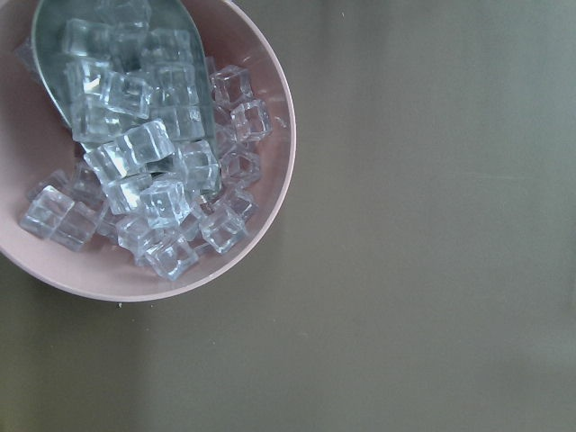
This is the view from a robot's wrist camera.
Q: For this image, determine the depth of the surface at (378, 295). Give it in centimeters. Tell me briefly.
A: Relative to the camera, the surface at (378, 295) sits at a depth of 37.1 centimeters.
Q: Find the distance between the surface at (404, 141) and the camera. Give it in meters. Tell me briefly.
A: The surface at (404, 141) is at a depth of 0.361 meters.
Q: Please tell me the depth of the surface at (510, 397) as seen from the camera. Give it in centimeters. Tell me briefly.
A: The distance from the camera to the surface at (510, 397) is 39.4 centimeters.
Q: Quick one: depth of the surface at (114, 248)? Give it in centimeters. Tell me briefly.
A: In camera coordinates, the surface at (114, 248) has a depth of 30.6 centimeters.
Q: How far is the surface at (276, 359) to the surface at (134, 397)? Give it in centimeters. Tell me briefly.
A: The surface at (276, 359) and the surface at (134, 397) are 12.4 centimeters apart.
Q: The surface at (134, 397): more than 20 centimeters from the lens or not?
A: yes
